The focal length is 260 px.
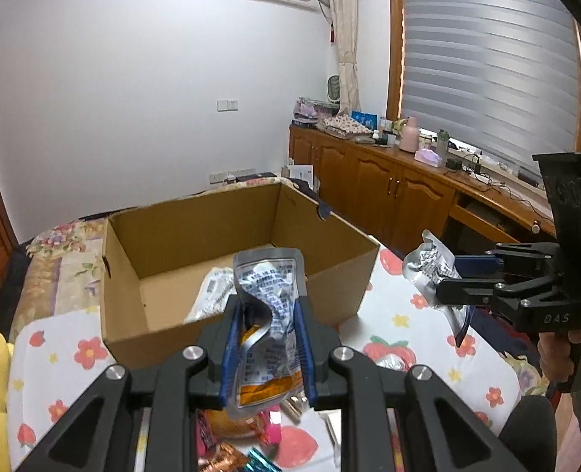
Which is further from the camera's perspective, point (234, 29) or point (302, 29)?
point (302, 29)

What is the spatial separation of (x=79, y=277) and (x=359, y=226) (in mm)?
1708

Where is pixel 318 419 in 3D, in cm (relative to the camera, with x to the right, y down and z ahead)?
(3.4, 19.6, 22.7)

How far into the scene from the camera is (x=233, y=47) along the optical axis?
1587 millimetres

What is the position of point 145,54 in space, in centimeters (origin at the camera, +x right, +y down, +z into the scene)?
(-98.3, -128.6, 127.2)

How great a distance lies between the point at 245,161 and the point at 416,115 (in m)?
1.469

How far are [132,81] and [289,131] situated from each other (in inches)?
56.27

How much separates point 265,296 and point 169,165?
2.018 m

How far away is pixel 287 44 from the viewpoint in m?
1.786

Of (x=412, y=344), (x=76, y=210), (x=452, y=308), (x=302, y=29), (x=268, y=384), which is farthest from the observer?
(x=302, y=29)

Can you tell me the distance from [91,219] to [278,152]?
1.711m

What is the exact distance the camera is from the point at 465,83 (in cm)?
118.9

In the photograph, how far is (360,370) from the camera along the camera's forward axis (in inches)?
2.85

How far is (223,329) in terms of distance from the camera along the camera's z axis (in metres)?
0.094

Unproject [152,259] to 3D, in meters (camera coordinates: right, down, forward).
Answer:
(-0.225, 0.039, 0.381)

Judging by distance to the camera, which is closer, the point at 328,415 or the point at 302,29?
the point at 328,415

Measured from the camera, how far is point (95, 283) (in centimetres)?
69.0

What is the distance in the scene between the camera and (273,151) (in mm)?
2273

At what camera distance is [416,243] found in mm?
1429

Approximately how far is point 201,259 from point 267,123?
1945 mm

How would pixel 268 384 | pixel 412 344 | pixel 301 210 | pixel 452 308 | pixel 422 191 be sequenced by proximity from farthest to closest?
pixel 422 191 → pixel 301 210 → pixel 412 344 → pixel 452 308 → pixel 268 384

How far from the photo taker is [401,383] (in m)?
0.071

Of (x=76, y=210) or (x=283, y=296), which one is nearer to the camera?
(x=283, y=296)
